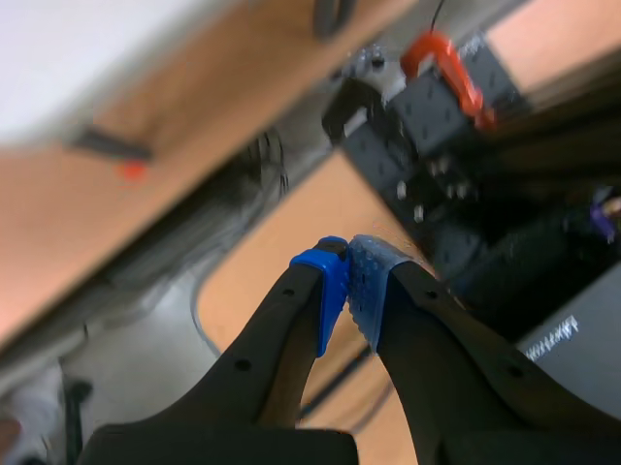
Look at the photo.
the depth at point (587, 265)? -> 370 mm.
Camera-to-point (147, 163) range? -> Approximately 399 mm.
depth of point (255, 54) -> The camera is 392 mm from point (255, 54).
